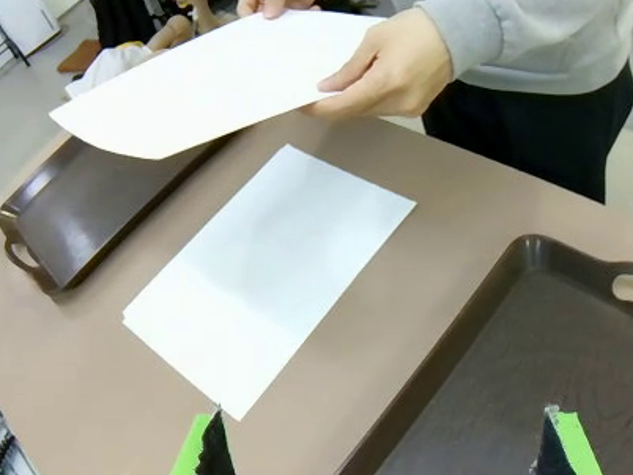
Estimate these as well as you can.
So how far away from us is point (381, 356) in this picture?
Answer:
It's 51.7cm away.
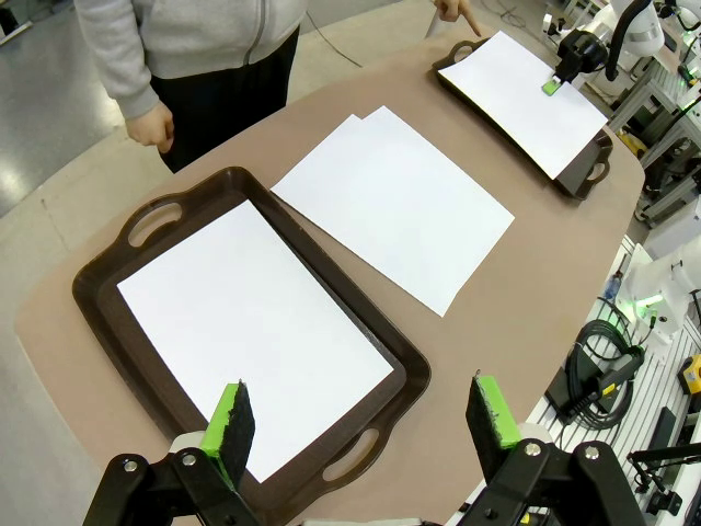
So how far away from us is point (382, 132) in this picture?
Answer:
It's 62.8cm away.
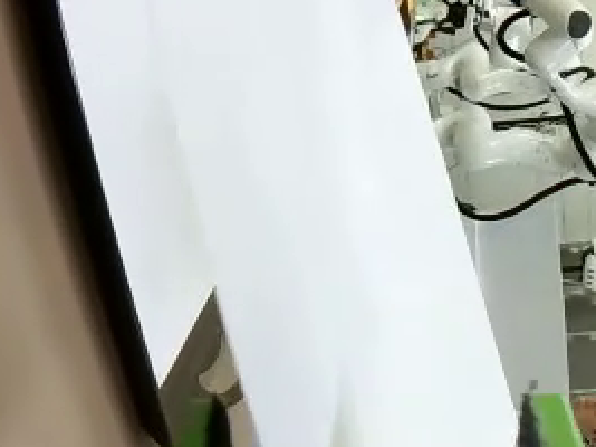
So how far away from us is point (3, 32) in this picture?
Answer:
It's 41.5cm away.
